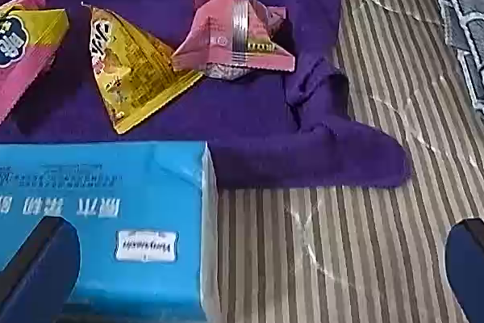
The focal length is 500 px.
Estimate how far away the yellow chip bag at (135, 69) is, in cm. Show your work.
True size ≈ 8.3 cm
Opposite edges: (91, 5), (161, 106)
Size in the image = √((161 − 91)² + (106 − 5)²) = 123 px
Distance = focal length × true size ÷ size in the image = 500 × 8.3 ÷ 123 = 33.7 cm
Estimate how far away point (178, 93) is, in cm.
33.9
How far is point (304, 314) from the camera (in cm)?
23.6
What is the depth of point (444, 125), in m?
0.32
